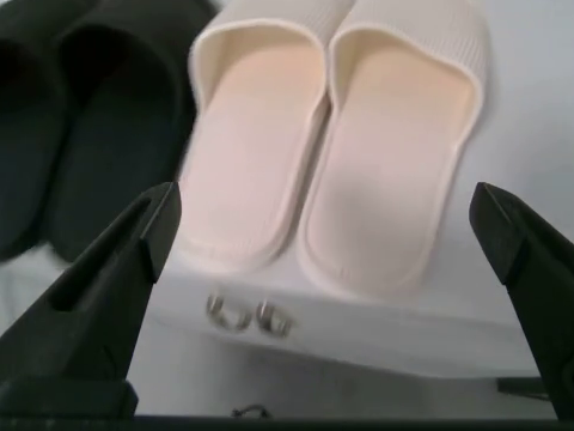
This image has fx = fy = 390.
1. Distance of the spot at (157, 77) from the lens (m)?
It's roughly 0.337 metres from the lens.
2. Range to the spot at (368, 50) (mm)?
That's 282 millimetres.
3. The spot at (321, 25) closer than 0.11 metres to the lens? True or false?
false
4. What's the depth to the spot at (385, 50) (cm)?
Approximately 28.2 centimetres.
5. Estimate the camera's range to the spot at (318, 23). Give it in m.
The spot at (318, 23) sits about 0.273 metres away.
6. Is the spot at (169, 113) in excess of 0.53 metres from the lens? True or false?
false
